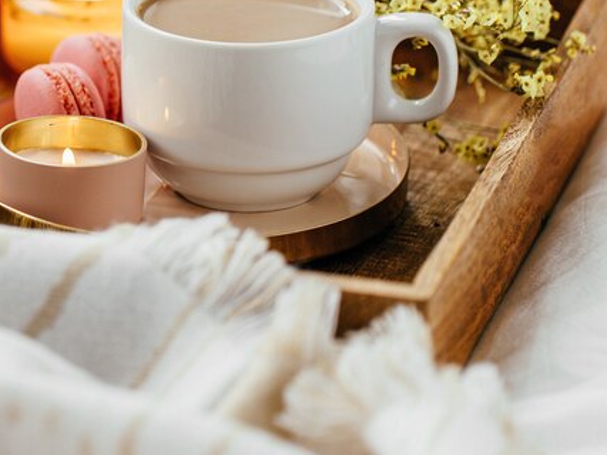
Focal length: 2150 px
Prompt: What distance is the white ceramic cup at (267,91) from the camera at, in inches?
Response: Somewhere near 27.8 in.

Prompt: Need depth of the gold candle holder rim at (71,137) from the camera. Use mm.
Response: It's 742 mm away.

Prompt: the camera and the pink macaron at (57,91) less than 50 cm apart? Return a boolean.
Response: False

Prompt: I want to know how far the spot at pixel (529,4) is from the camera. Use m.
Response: 0.775 m.

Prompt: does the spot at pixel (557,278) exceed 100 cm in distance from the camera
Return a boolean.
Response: False

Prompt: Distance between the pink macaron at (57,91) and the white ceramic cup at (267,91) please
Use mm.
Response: Just about 101 mm.

